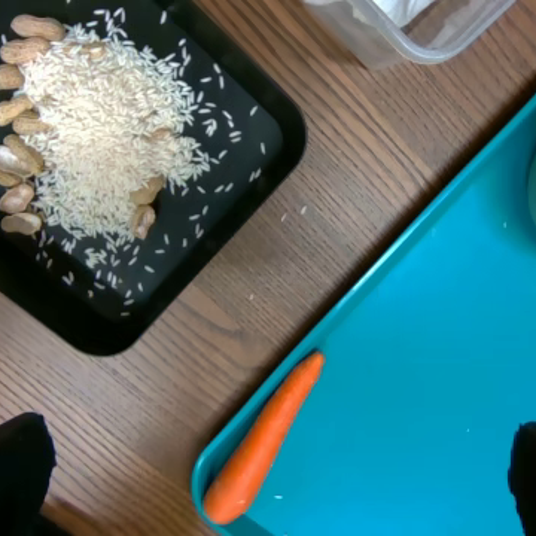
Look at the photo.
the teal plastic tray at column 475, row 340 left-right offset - right by 0.136 metres
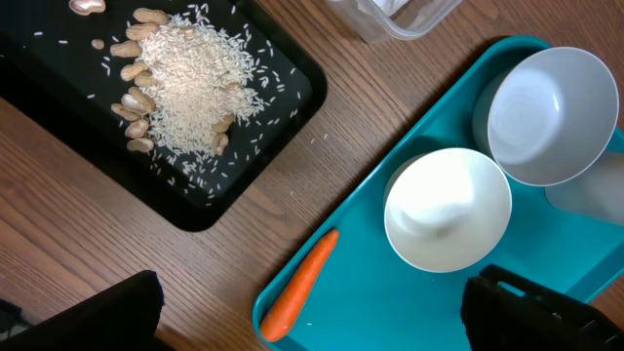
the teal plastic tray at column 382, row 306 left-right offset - right by 0.080 metres
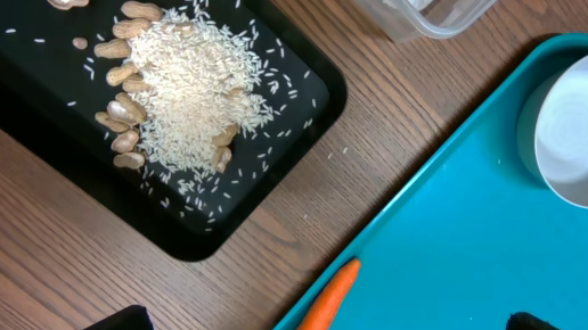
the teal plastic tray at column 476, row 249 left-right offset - right by 0.136 metres
